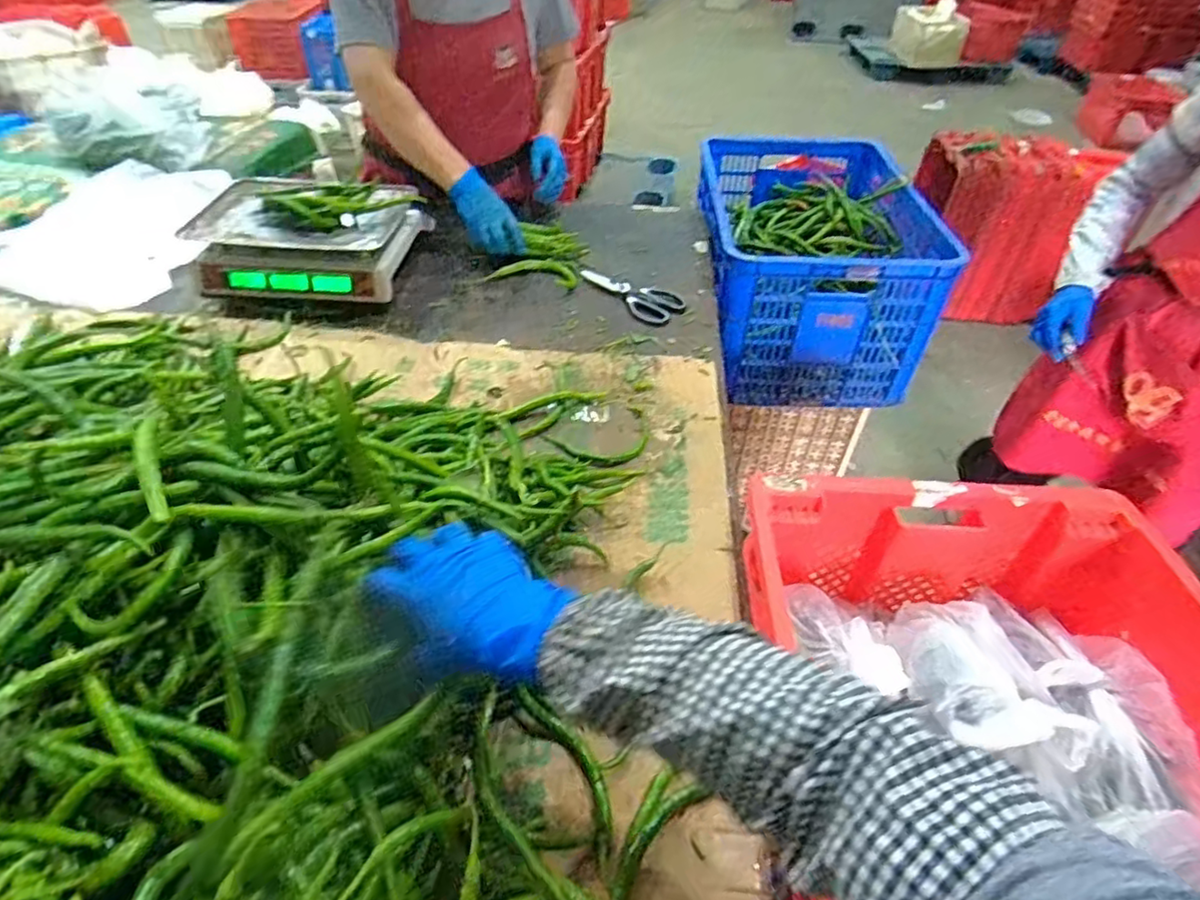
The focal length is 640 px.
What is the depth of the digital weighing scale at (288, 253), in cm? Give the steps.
Edges: (177, 232), (413, 244)
Actual size across the line of sight ≈ 41.1 cm
Apparent size = √((413 - 177)² + (244 - 232)²) = 236 px
Depth = focal length · actual size / apparent size = 640 · 41.1 / 236 = 111.5 cm
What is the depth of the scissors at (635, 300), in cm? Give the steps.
Edges: (581, 277), (687, 306)
Actual size across the line of sight ≈ 18.9 cm
Apparent size = √((687 - 581)² + (306 - 277)²) = 110 px
Depth = focal length · actual size / apparent size = 640 · 18.9 / 110 = 110.0 cm
